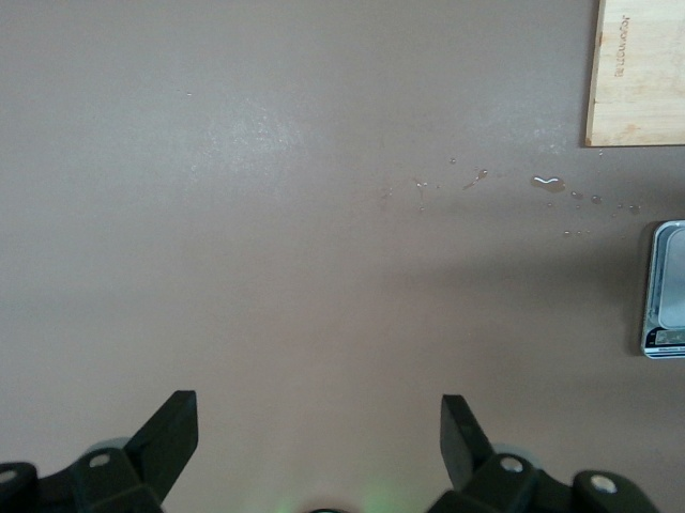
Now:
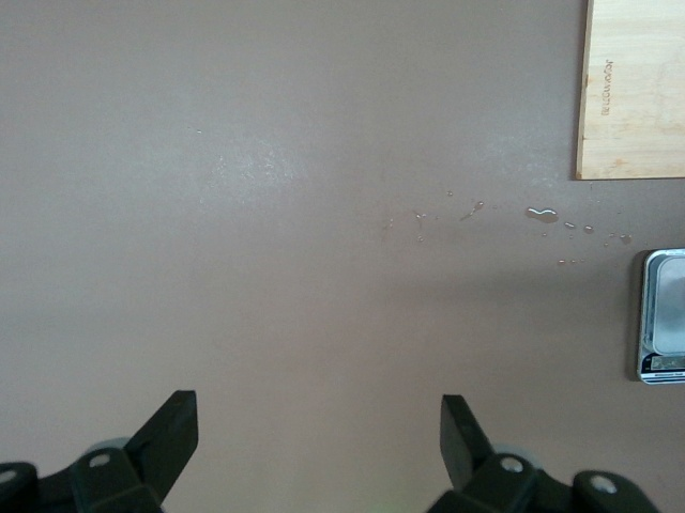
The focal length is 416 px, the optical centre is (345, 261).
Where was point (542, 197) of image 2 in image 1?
[548, 165]
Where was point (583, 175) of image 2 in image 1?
[593, 142]
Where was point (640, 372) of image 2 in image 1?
[644, 347]
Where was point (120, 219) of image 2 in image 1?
[108, 187]
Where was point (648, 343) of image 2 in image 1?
[653, 317]
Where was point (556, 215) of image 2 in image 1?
[562, 184]
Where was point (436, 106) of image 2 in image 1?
[439, 67]
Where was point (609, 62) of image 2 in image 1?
[626, 18]
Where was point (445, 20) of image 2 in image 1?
out of view
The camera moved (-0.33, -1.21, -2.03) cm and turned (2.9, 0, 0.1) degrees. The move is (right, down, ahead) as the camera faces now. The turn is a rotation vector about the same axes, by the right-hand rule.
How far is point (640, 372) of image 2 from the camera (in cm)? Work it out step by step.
In image 1: (644, 347)
Lens distortion: small
Corrected for the turn = (644, 347) rotated by (-2.9, 0, -0.1) degrees = (648, 369)
Shift in x = 648 − 640 = 8 px, too small to triangulate
Depth by eye ≈ 61.3 cm
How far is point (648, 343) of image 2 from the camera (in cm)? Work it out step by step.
In image 1: (653, 317)
Lens distortion: small
Corrected for the turn = (653, 317) rotated by (-2.9, 0, -0.1) degrees = (656, 338)
Shift in x = 656 − 648 = 8 px, too small to triangulate
Depth by eye ≈ 59.4 cm
